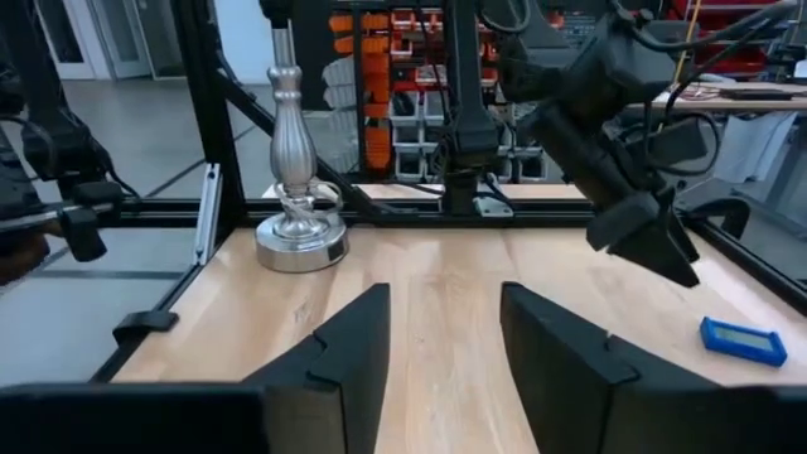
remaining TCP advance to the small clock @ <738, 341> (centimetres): 23.6
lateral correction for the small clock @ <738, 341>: right
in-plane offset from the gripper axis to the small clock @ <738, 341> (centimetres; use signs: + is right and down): (31.6, 18.7)
